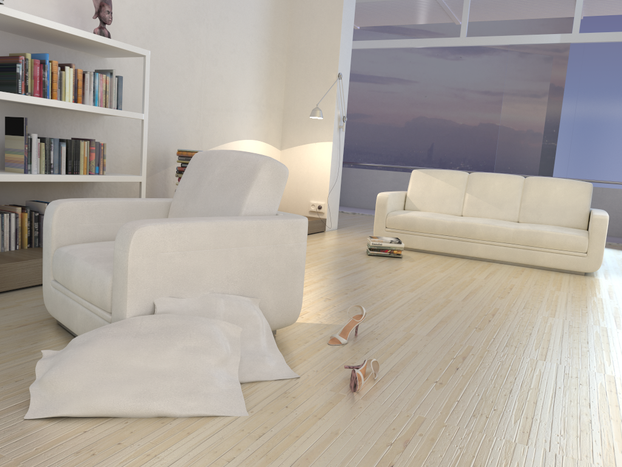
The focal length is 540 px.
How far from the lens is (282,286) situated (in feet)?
7.85

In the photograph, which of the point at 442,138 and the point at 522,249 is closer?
the point at 522,249

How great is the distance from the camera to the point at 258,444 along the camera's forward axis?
158 centimetres

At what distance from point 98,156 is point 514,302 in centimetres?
303

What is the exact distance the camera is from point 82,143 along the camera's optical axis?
3.64 m

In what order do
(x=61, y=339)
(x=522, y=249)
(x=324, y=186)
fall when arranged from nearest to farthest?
(x=61, y=339) → (x=522, y=249) → (x=324, y=186)

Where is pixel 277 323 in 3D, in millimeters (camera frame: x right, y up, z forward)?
(-152, -406, 2423)

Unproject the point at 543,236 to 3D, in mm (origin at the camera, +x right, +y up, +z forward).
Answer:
(2143, -25, 4955)

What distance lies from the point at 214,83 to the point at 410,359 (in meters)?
3.96

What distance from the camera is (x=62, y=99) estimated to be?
347 cm

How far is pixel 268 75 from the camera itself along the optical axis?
6312mm

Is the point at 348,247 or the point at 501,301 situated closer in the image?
the point at 501,301

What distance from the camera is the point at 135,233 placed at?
188 cm

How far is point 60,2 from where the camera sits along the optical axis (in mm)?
3800

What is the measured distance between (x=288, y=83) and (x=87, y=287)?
5014 mm

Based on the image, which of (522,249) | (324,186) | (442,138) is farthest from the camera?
(442,138)

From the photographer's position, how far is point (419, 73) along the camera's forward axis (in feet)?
43.4

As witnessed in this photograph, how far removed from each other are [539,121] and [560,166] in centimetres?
71

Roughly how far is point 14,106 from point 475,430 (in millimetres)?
3452

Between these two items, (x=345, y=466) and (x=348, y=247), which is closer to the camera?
(x=345, y=466)

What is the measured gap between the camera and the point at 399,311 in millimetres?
3185

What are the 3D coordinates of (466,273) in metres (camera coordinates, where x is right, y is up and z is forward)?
(1.31, -0.34, 4.52)

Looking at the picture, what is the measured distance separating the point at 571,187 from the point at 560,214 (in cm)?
30
